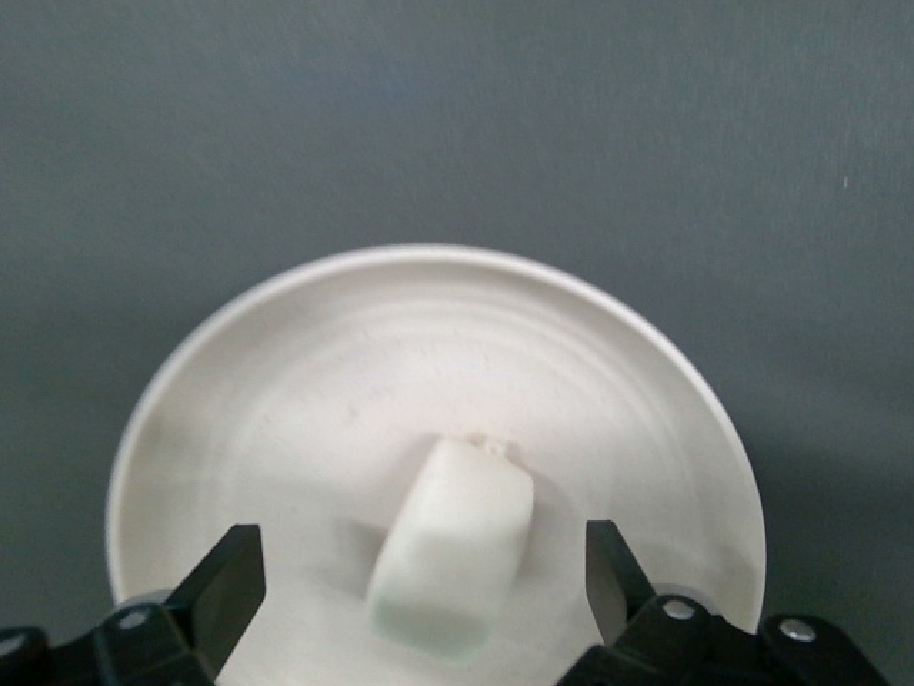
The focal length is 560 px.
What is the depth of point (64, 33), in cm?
16.9
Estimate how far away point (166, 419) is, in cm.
17.7
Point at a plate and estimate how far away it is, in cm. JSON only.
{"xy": [286, 373], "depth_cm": 18.2}
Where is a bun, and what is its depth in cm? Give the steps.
Pixel: (450, 548)
Endpoints: (412, 643), (499, 450)
Size in the image = √((499 − 412)² + (643 − 450)²) = 212 px
Real size ≈ 6.4 cm
Distance from the camera = focal length × real size / size in the image = 560 × 6.4 / 212 = 16.9 cm
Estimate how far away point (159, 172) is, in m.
0.176
